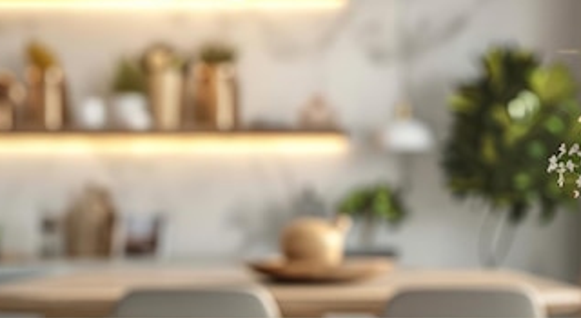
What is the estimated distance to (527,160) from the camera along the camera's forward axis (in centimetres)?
453

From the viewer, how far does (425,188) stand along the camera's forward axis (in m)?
5.05

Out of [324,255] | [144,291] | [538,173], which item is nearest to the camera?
[144,291]

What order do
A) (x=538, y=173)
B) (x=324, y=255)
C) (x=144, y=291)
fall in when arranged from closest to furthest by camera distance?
(x=144, y=291) → (x=324, y=255) → (x=538, y=173)

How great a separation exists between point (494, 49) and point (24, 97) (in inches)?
84.7

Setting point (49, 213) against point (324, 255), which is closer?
point (324, 255)

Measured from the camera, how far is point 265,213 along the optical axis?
5.05 meters

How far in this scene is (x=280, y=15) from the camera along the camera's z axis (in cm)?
508

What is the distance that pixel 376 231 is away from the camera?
5.02 m

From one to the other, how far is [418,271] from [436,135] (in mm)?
1932

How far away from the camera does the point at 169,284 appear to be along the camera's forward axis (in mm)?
2786

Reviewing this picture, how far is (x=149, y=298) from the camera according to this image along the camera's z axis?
2.08 m

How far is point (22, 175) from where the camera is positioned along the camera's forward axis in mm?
5113

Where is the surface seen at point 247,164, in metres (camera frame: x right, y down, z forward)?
(-0.20, 0.03, 5.07)

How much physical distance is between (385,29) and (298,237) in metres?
2.52

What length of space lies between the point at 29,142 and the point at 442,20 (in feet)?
6.65

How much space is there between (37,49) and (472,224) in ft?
7.13

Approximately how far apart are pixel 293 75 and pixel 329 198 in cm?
61

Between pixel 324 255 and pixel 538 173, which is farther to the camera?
pixel 538 173

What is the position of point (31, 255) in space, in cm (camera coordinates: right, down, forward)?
(-122, 46, 507)

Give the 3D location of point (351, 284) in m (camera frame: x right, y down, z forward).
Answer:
(0.15, 0.31, 2.64)

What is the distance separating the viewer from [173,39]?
16.7ft
